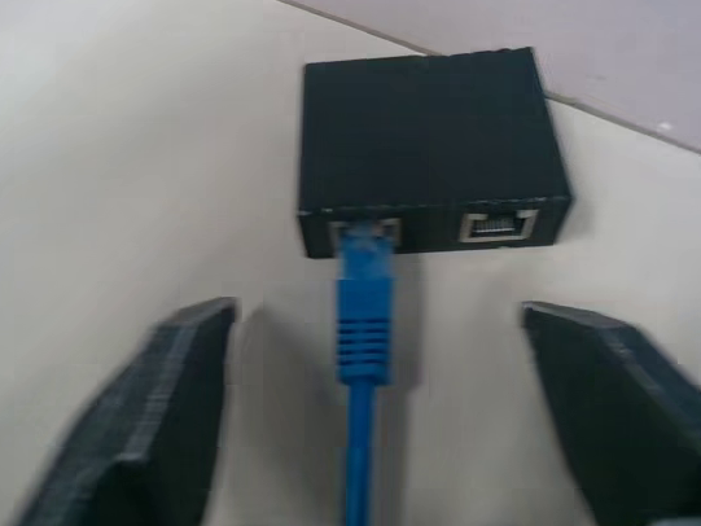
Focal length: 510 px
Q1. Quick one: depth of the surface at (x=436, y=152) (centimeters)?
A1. 10.9 centimeters.

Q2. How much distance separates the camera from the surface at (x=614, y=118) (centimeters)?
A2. 12.9 centimeters.

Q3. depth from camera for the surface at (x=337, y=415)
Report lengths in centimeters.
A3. 10.1 centimeters.

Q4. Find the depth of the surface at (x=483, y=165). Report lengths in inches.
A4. 4.2 inches.

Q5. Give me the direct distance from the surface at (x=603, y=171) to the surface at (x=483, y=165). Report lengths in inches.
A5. 1.4 inches.

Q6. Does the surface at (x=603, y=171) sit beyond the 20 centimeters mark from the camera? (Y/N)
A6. N.

